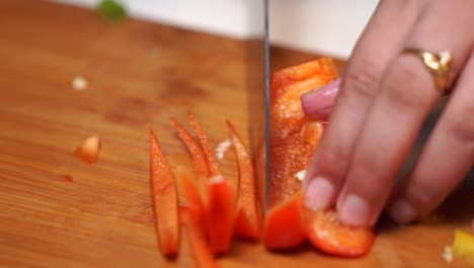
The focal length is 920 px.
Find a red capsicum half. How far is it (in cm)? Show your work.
Location: (298, 159)
Edges: (288, 68), (316, 247)
Size in pixels = sqrt((316 - 288)^2 + (247 - 68)^2) = 181 px
Real size: about 6.8 cm
Depth = focal length * real size / size in pixels = 920 * 6.8 / 181 = 34.6 cm
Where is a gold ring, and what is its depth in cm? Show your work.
Location: (437, 66)
Edges: (406, 48), (452, 81)
Size in pixels = sqrt((452 - 406)^2 + (81 - 48)^2) = 57 px
Real size: about 1.9 cm
Depth = focal length * real size / size in pixels = 920 * 1.9 / 57 = 30.7 cm
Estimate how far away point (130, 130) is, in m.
0.390
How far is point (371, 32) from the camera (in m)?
0.326
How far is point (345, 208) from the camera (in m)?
0.324
